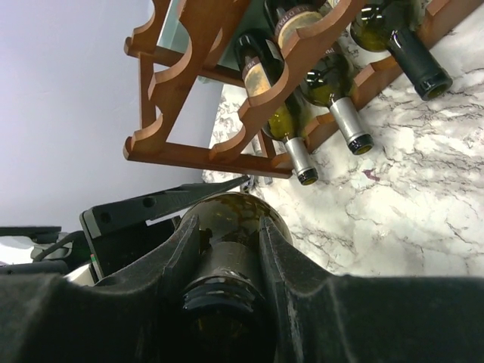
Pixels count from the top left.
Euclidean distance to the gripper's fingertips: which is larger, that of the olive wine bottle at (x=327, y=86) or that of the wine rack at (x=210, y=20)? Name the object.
The olive wine bottle.
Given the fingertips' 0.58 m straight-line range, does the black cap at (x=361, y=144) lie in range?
Yes.
